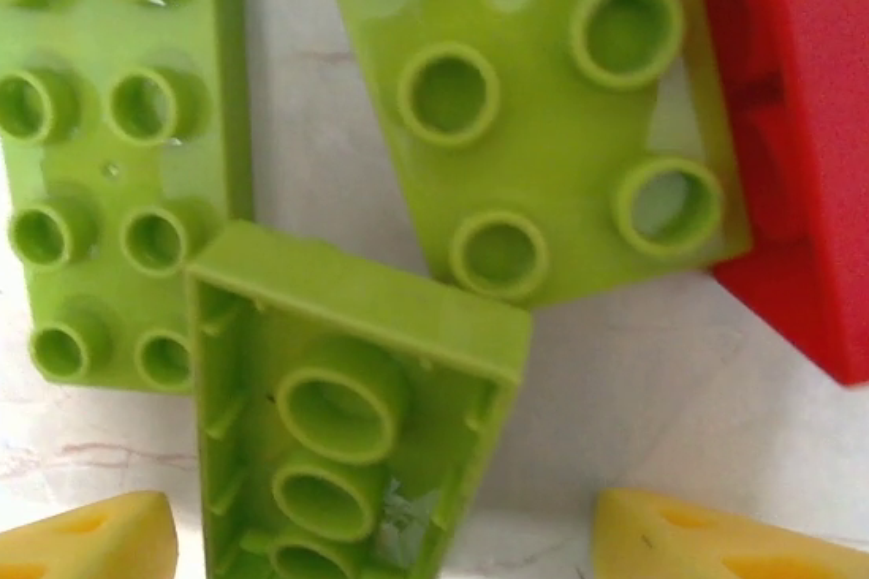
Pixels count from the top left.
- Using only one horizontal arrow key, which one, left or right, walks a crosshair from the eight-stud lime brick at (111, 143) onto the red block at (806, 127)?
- right
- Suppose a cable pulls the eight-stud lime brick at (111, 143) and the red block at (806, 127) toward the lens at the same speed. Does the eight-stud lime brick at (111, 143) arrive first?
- no
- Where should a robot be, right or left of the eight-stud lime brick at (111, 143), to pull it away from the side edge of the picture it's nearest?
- right
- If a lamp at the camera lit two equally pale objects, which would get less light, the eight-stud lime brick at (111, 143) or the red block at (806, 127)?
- the eight-stud lime brick
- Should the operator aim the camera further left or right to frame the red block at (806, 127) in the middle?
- right
